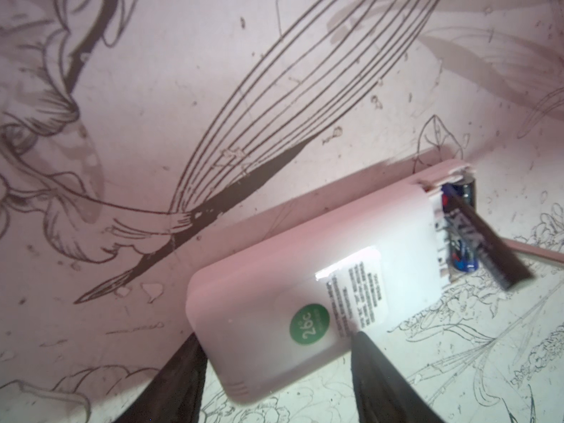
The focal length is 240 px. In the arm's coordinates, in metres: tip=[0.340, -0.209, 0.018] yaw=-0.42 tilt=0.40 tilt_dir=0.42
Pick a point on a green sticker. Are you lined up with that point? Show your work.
Green sticker: at (308, 328)
Spot straight below the gripper: (275, 347)
Error right in the image: about 0.009 m
Error up in the image: about 0.012 m
Image right, in the arm's axes = (cos(yaw), sin(yaw)) = (cos(-0.42), sin(-0.42)) = (0.913, -0.408)
Image up, in the arm's axes = (-sin(yaw), cos(yaw)) = (0.408, 0.913)
Move = error right * image right + error up * image up = 0.009 * (0.913, -0.408) + 0.012 * (0.408, 0.913) = (0.013, 0.007) m
New position = tip + move = (0.340, -0.209) + (0.013, 0.007) = (0.353, -0.202) m
Length of the move = sqrt(0.013^2 + 0.007^2) = 0.015 m
Lined up (within 0.02 m)? 0.015 < 0.02, so yes
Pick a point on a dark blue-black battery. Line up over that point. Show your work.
Dark blue-black battery: at (458, 257)
Spot straight below the gripper: (275, 347)
Error right in the image: about 0.084 m
Error up in the image: about 0.028 m
Image right, in the arm's axes = (cos(yaw), sin(yaw)) = (cos(-0.42), sin(-0.42)) = (0.913, -0.408)
Image up, in the arm's axes = (-sin(yaw), cos(yaw)) = (0.408, 0.913)
Move = error right * image right + error up * image up = 0.084 * (0.913, -0.408) + 0.028 * (0.408, 0.913) = (0.088, -0.009) m
New position = tip + move = (0.340, -0.209) + (0.088, -0.009) = (0.428, -0.218) m
Length of the move = sqrt(0.088^2 + (-0.009)^2) = 0.088 m
Lined up before moving (within 0.02 m)? 0.088 >= 0.02, so no
